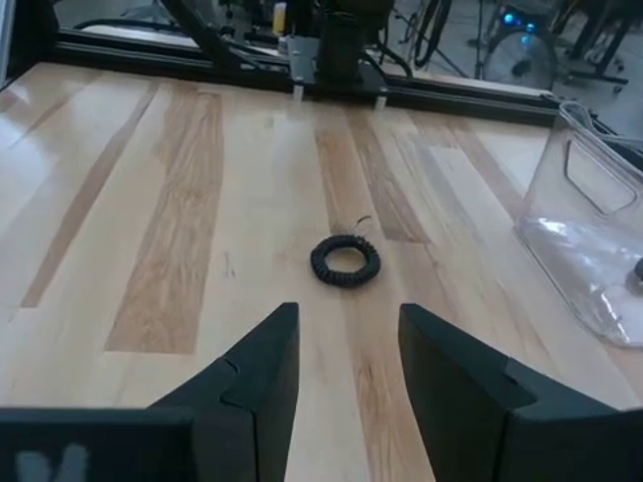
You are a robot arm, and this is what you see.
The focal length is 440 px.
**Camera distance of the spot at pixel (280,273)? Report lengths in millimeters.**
290 mm

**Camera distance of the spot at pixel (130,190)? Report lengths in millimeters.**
334 mm

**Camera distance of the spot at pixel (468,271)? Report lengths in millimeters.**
328 mm

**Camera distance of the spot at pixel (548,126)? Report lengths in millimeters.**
617 mm

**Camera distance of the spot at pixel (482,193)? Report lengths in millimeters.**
430 mm

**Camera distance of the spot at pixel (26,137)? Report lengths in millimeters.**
368 mm

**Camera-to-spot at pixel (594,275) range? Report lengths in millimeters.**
310 mm

